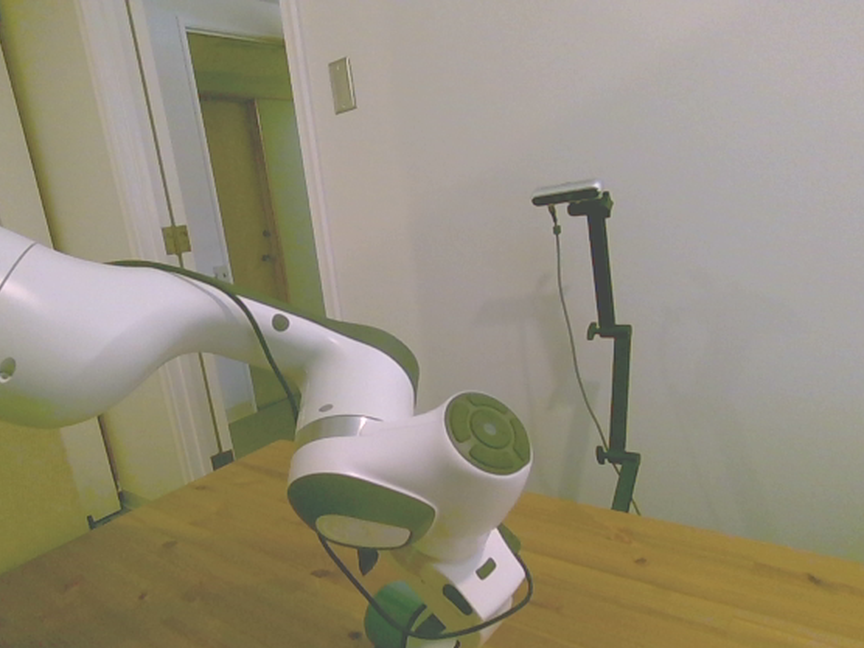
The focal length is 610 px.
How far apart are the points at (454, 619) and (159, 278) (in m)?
0.40
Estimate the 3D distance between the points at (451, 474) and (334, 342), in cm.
14.8
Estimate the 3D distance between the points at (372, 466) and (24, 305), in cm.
23.6
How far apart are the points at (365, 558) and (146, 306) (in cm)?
39.8
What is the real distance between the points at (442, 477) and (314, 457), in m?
0.09
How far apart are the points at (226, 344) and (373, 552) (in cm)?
29.8
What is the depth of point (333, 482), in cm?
42.5
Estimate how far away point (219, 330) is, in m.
0.46
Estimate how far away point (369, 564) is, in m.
0.67
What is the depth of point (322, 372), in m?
0.49
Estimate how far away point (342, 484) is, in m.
0.42
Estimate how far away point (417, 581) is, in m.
0.59
